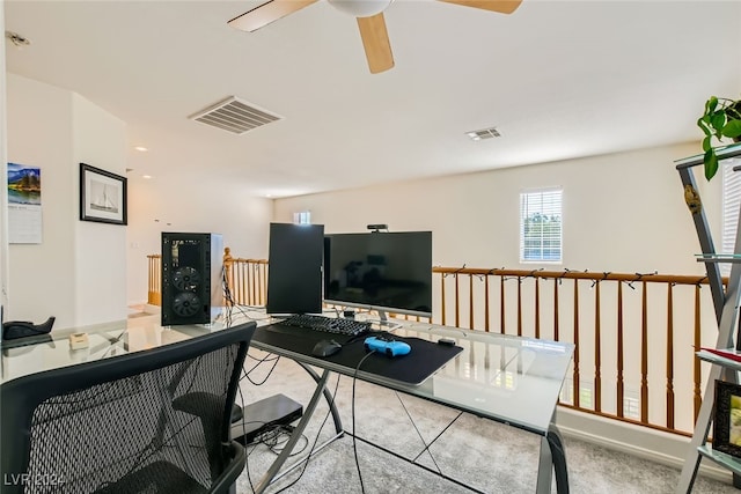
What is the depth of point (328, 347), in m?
1.219
